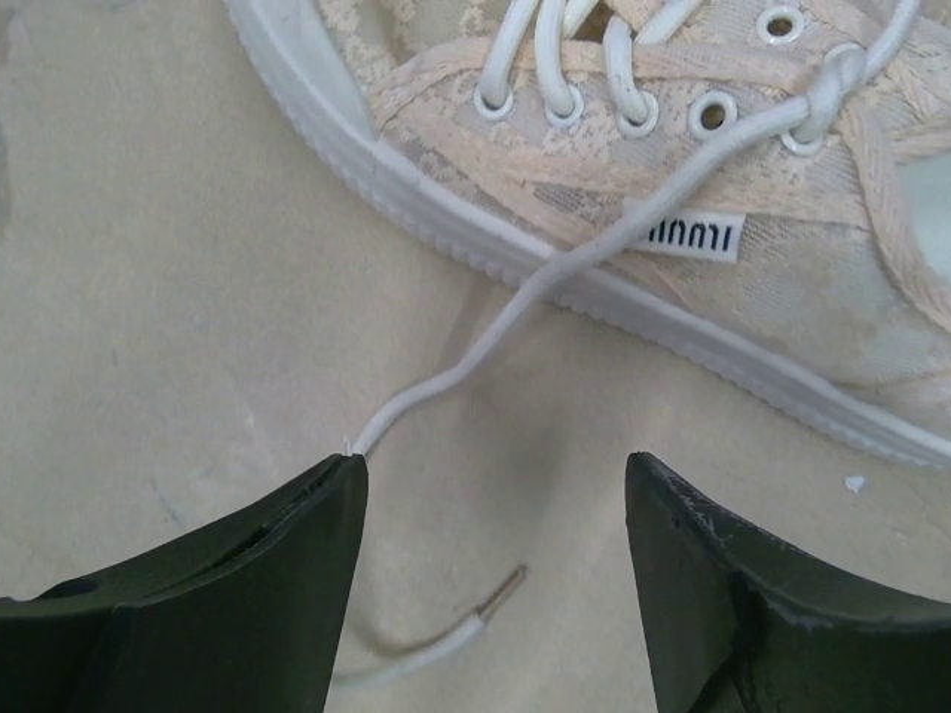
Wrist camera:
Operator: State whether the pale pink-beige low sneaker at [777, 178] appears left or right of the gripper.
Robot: right
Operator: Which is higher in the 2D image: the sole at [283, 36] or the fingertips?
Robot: The sole at [283, 36].
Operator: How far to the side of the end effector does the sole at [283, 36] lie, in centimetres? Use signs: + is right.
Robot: -4.5
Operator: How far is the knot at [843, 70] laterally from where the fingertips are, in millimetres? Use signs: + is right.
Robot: +63
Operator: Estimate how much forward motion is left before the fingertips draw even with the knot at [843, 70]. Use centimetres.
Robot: 3.0
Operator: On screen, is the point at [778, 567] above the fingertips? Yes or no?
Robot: No.
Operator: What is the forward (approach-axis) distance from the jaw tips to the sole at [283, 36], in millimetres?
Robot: 64
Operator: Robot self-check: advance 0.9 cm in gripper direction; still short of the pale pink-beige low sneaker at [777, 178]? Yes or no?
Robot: Yes.
